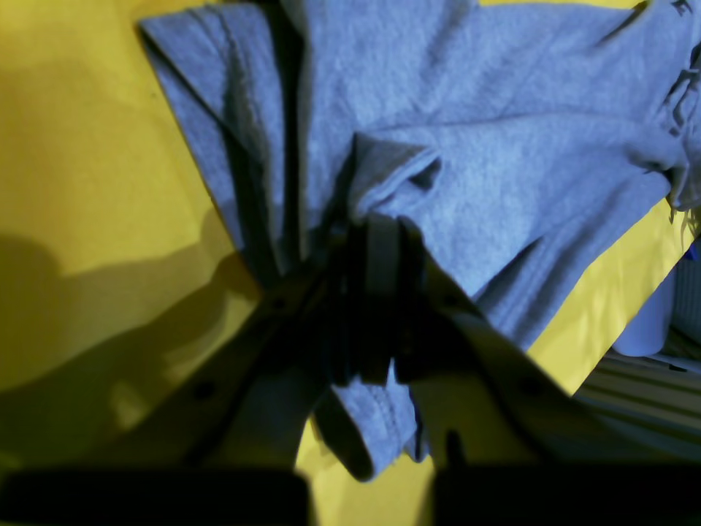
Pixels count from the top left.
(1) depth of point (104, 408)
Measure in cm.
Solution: Looks like 11.0 centimeters.
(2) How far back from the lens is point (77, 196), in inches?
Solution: Approximately 4.1 inches.
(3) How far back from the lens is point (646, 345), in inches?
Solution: Point (646, 345) sits about 46.0 inches away.
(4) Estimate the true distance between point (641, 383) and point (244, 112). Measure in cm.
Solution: The distance is about 44.7 centimeters.
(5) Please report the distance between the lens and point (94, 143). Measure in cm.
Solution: 10.6 centimeters or so.
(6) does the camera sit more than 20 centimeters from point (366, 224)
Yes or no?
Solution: No
